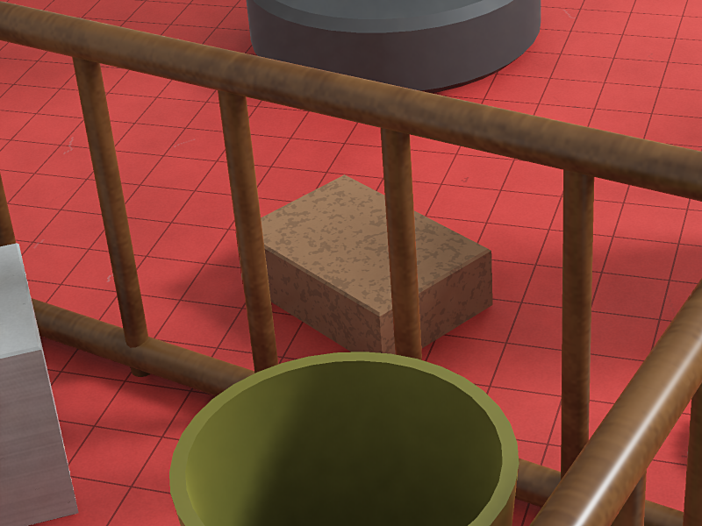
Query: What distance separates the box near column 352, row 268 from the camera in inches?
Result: It's 19.3 inches away.
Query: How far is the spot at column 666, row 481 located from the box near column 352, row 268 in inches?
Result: 4.7 inches or so.
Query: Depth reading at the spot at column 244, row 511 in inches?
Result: I'd estimate 12.5 inches.
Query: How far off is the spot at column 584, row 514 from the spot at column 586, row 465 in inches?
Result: I get 0.4 inches.
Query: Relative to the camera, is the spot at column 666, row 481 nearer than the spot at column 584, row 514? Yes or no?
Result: no
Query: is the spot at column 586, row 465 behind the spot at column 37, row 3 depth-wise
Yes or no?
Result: no
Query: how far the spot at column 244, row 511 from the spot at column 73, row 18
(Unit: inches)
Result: It comes to 6.7 inches.
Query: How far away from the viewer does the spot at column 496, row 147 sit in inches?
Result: About 14.3 inches from the camera.
